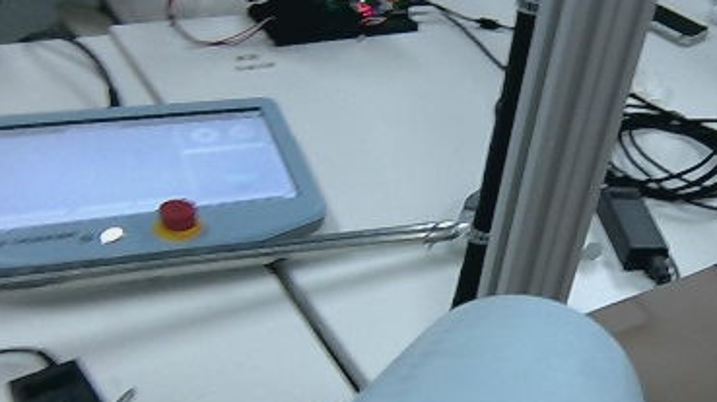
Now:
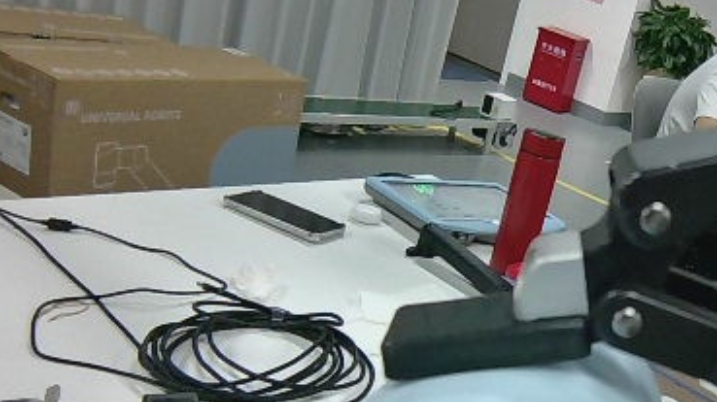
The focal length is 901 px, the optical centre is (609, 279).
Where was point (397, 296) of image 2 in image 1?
out of view
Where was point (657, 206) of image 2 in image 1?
moved
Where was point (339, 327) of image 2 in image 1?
out of view
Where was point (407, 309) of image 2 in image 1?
moved
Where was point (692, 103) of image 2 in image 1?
out of view
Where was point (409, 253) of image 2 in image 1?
out of view
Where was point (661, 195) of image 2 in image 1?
moved
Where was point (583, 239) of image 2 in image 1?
moved
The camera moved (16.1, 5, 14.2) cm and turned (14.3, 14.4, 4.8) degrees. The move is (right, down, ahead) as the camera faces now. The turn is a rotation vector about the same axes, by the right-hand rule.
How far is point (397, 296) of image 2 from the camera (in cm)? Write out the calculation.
Match in image 1: out of view, so can't triangulate
Depth ≈ 118.7 cm
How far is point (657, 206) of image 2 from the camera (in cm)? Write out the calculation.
Match in image 1: it moved, so can't triangulate
Depth ≈ 15.3 cm
